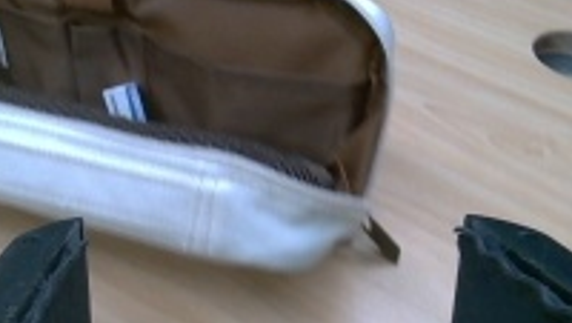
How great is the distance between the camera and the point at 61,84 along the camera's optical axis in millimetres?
311

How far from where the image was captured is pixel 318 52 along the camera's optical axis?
0.268 metres

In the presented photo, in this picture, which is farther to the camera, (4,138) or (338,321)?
(338,321)

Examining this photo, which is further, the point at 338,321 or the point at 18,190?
the point at 338,321

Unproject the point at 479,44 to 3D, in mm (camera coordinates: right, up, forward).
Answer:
(118, 72, 408)

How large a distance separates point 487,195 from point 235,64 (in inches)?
5.56

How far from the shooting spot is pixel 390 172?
0.324 metres

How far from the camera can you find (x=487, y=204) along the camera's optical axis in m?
0.314

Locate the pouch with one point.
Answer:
(144, 115)

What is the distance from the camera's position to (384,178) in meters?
0.322

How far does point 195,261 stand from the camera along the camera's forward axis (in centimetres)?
27.8

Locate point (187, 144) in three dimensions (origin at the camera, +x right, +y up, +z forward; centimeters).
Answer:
(-3.4, 0.6, 21.1)

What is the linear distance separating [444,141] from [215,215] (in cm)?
17.8

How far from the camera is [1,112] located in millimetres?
216

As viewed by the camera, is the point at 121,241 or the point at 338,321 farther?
the point at 121,241

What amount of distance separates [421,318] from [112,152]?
14.7cm

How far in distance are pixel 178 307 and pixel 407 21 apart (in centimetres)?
25.4

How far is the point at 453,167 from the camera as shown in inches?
13.00
